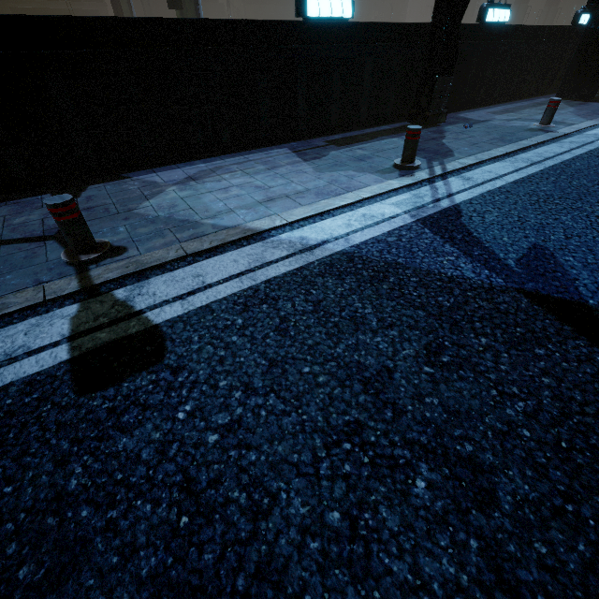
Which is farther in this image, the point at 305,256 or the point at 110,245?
the point at 110,245

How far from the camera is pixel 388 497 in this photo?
4.72ft

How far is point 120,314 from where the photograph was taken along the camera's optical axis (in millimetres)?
2457

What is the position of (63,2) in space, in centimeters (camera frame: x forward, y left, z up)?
(3916, 3090, 3885)

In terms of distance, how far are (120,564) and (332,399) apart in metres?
1.23

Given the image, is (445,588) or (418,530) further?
(418,530)

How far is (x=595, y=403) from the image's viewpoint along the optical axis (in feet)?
5.87

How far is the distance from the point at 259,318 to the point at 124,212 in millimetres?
2847

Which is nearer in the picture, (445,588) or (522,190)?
(445,588)

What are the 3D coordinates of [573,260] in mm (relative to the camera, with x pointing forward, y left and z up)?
(2945, -2692, 382)

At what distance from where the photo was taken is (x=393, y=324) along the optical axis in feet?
7.61

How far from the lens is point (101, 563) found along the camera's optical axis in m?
1.27

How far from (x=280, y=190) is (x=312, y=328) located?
2884mm

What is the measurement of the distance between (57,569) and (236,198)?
395 centimetres

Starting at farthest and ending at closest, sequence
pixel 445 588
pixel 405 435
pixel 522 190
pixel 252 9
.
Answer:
pixel 252 9 → pixel 522 190 → pixel 405 435 → pixel 445 588

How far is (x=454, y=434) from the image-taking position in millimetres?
1661

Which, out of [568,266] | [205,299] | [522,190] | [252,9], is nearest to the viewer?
[205,299]

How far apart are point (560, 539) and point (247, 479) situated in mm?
1420

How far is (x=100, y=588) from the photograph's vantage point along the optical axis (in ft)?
3.97

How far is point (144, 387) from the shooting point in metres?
1.93

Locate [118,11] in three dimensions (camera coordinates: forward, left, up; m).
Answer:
(23.47, 14.19, 22.55)

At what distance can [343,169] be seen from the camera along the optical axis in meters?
5.16

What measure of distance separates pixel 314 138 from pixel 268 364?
21.1 ft
